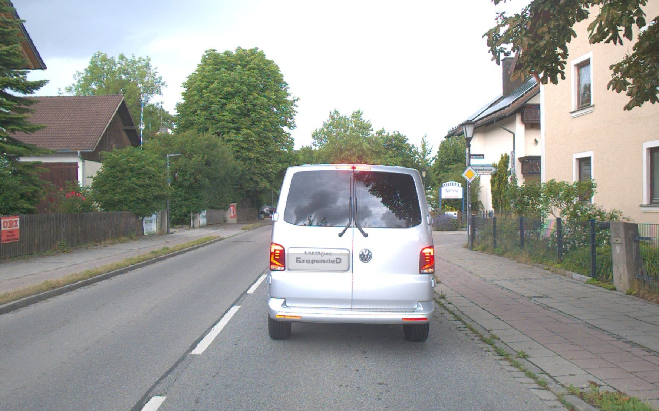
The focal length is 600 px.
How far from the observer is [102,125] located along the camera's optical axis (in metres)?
40.5

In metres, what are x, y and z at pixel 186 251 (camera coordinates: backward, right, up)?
(-19.85, -4.74, -1.45)

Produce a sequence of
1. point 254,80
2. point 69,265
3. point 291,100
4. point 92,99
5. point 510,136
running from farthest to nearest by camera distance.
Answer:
point 291,100 > point 254,80 > point 92,99 > point 510,136 > point 69,265

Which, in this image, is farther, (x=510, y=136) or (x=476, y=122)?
(x=476, y=122)

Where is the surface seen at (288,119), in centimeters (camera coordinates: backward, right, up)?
(-5676, -391, 777)

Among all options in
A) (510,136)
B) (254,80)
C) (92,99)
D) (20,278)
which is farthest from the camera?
(254,80)

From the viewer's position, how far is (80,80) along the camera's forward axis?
47.6m

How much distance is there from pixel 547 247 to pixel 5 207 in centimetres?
1342

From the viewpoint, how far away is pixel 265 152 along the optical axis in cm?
4990

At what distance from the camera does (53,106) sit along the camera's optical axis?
4284 centimetres

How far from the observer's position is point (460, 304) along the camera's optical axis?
957cm

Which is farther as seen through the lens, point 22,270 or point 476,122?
point 476,122

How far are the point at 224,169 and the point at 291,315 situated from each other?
3550cm

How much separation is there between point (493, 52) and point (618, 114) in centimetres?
1136

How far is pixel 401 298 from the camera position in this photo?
6.15m

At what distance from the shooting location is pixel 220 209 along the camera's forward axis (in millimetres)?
44313

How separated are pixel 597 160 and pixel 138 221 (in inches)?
690

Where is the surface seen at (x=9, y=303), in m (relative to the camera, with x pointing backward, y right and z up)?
(-8.74, -4.68, -1.36)

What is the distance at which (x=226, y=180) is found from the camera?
4464 centimetres

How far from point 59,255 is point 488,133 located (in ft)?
111

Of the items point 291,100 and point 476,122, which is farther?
point 291,100

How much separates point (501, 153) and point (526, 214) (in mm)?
24507

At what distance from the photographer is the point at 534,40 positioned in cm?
629
